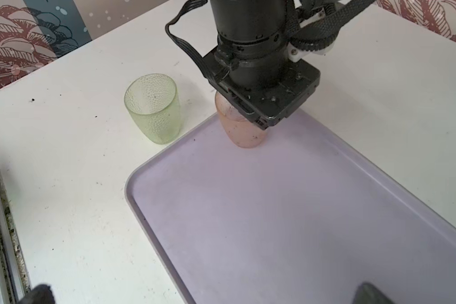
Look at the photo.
The TCP must translate sideways to align with the pale frosted green dimpled tumbler, by 7.6 centimeters to the left.
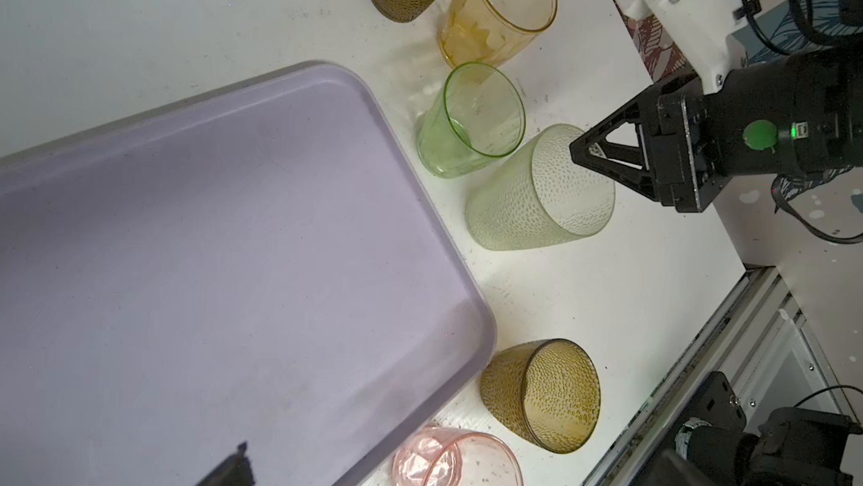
The TCP must translate sideways to align with the tray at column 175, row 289, by 17.6 centimeters to the left.
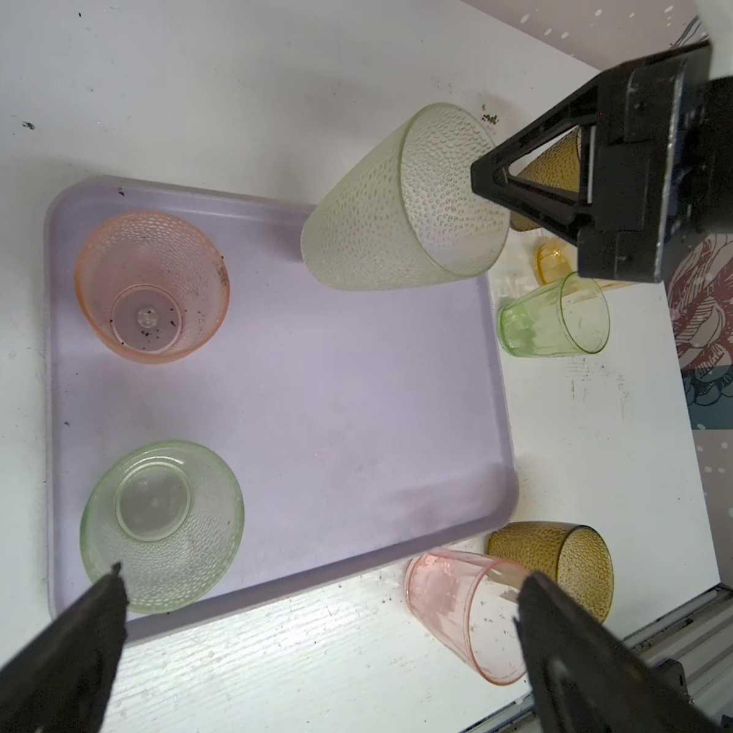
The TCP must translate sideways to align with the tray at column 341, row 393, by 2.1 centimeters to the right.
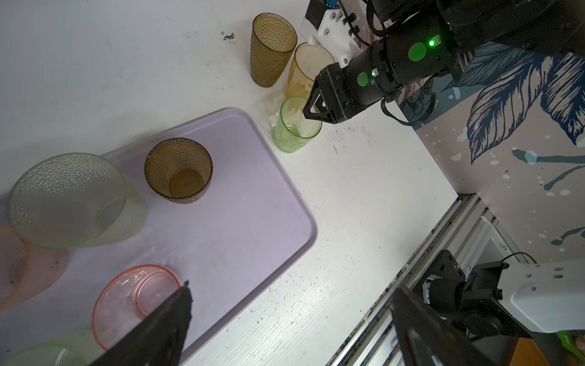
The TCP must translate sideways to align with the tray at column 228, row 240, by 9.3 centimeters to the left.
